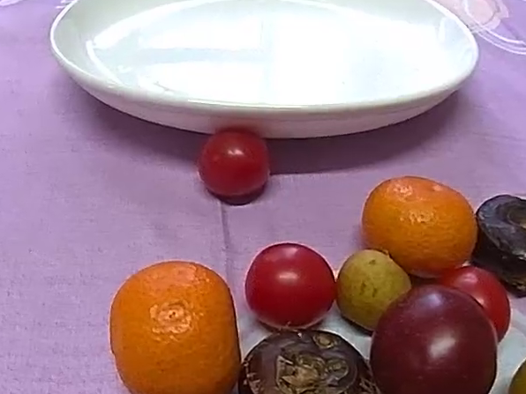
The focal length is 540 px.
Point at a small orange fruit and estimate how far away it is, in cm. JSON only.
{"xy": [419, 220], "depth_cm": 19.1}
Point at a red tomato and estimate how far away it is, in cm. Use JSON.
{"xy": [287, 280], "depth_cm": 18.1}
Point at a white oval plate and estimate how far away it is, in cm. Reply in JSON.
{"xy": [287, 49], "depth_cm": 33.1}
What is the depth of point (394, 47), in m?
0.342
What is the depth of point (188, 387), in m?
0.146
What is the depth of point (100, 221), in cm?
22.4
